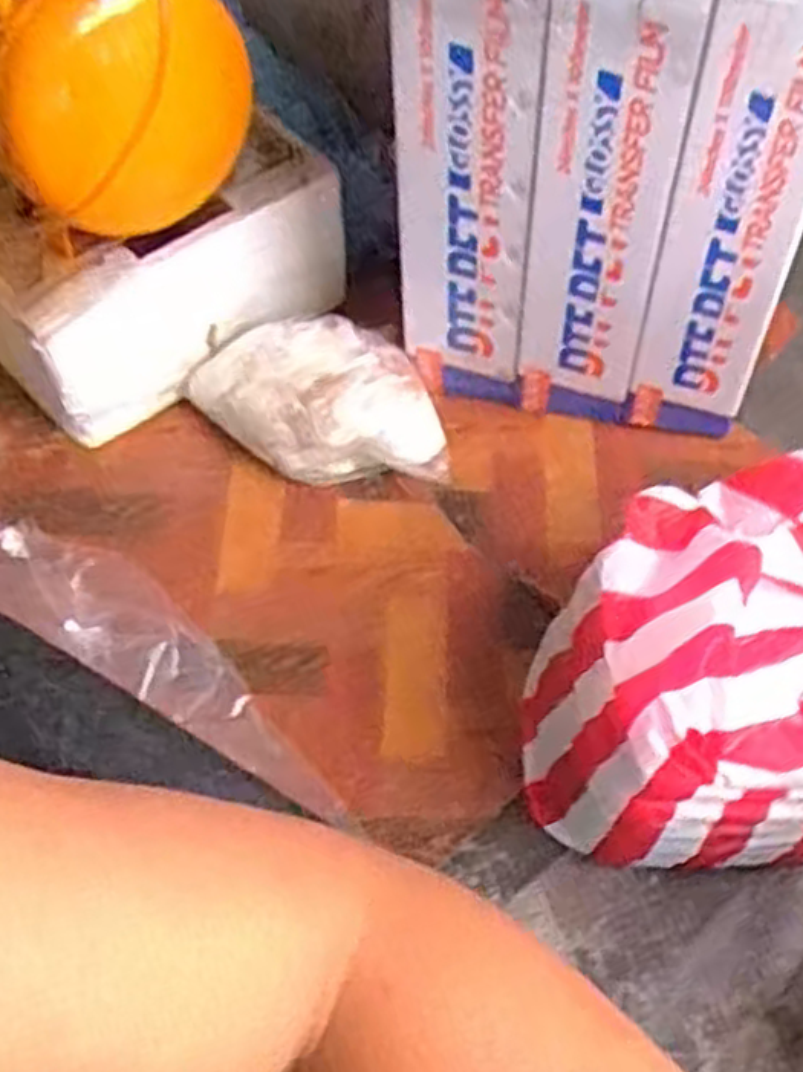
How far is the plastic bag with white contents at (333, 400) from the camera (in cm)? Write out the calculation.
Endpoints: (192, 407), (429, 392)
Real span ≈ 32.0 cm
Span in pixels = sqrt((429 - 192)^2 + (407 - 392)^2) = 237 px
Focal length ≈ 1060 px
Distance from the camera = focal length * real span / span in pixels = 1060 * 32.0 / 237 = 143.1 cm
